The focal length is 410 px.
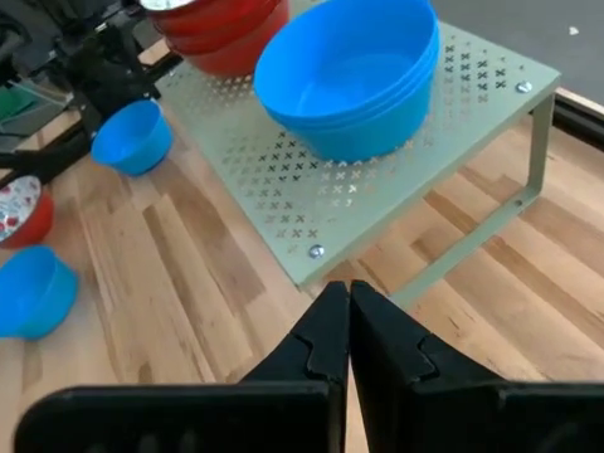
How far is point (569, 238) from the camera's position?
1.086 ft

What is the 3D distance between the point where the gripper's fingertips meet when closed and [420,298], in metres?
0.27

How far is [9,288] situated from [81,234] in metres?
0.11

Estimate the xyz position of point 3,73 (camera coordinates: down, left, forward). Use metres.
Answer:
(-0.376, 0.734, 1.012)

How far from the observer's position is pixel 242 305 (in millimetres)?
423

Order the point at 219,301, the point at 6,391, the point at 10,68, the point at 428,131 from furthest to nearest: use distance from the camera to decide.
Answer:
the point at 10,68
the point at 6,391
the point at 219,301
the point at 428,131

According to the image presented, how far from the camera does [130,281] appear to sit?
502 millimetres

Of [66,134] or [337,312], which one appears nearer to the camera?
[337,312]

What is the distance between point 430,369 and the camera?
60mm

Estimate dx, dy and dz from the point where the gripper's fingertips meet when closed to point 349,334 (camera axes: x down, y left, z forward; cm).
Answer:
(0.2, 0.4, -3.1)

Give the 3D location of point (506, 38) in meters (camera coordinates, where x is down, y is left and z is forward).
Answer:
(-0.736, -0.800, 1.567)

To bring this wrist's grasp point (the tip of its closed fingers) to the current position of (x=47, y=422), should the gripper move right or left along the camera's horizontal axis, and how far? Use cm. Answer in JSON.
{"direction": "left", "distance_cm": 3.6}

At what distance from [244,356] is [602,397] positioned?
1.252ft

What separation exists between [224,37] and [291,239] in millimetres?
170

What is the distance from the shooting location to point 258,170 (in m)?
0.32

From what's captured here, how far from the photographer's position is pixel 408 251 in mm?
382

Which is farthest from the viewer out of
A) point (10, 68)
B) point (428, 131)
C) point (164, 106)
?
point (10, 68)

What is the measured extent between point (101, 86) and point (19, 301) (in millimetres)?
353

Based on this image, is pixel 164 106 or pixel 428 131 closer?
pixel 428 131

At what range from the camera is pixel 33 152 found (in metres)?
0.67

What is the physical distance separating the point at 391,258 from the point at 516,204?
0.12 metres

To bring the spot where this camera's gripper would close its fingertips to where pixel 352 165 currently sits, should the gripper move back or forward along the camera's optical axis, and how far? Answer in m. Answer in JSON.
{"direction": "forward", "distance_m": 0.171}

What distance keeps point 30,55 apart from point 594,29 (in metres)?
1.74

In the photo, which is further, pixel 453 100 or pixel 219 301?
pixel 219 301

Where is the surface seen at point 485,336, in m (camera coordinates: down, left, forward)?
(0.087, -0.145, 0.319)

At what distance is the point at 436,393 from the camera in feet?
0.16

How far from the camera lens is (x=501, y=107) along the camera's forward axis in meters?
0.26
